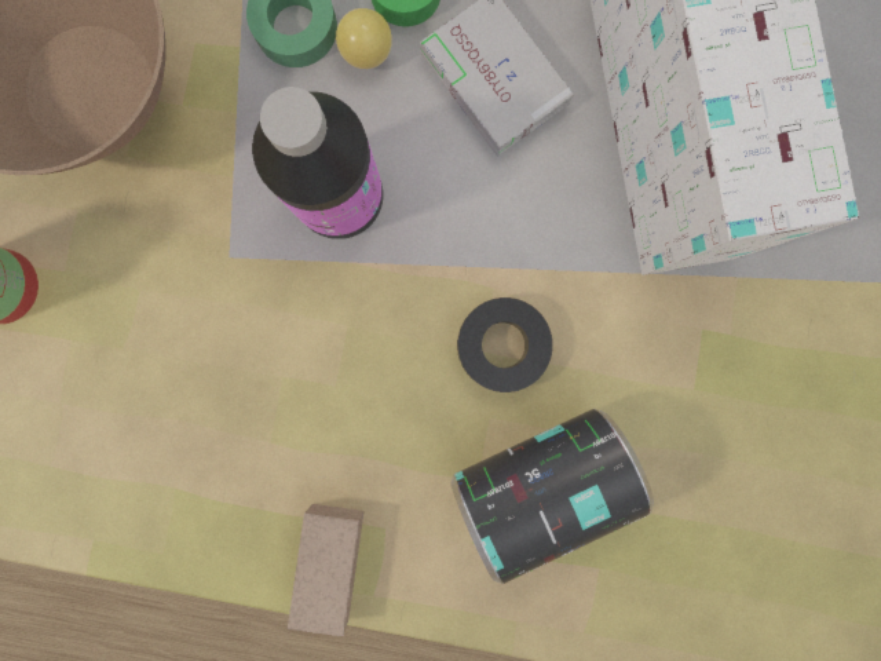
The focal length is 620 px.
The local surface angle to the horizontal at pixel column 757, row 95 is 0 deg.
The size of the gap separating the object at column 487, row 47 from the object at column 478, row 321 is 10 cm.
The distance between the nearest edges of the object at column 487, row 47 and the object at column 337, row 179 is 8 cm.
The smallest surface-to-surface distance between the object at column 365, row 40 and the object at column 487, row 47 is 2 cm.
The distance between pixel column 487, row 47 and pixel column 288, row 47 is 14 cm.
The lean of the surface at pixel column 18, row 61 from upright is 32 deg.
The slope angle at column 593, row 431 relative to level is 52 deg.
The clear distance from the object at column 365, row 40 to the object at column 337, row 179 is 5 cm.
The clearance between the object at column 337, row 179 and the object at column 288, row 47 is 7 cm.
